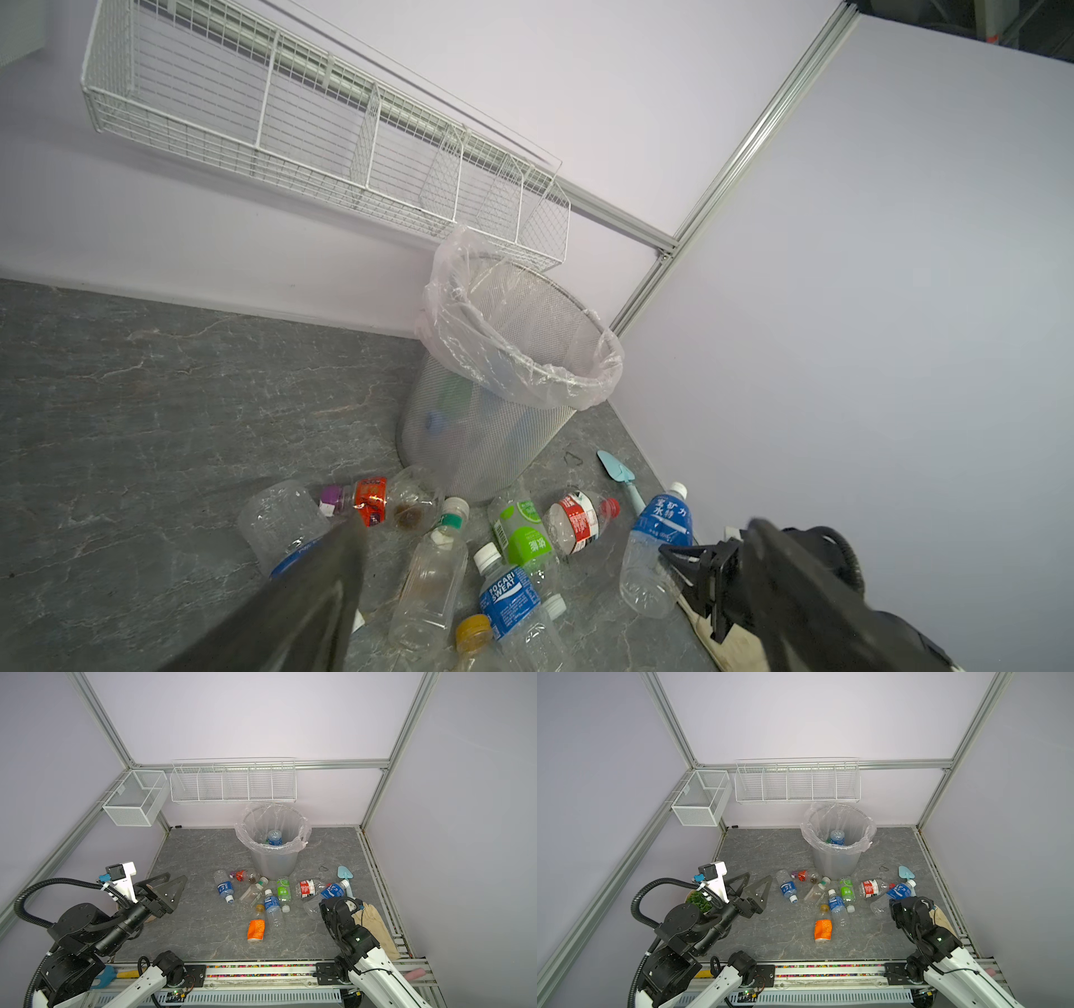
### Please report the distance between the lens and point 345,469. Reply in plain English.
That's 52.1 cm.

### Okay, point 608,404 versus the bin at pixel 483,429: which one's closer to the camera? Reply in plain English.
The bin at pixel 483,429 is closer to the camera.

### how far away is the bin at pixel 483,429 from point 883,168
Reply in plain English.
The distance is about 85.6 cm.

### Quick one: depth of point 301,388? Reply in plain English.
57.5 cm from the camera.

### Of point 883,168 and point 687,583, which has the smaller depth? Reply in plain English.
Point 687,583.

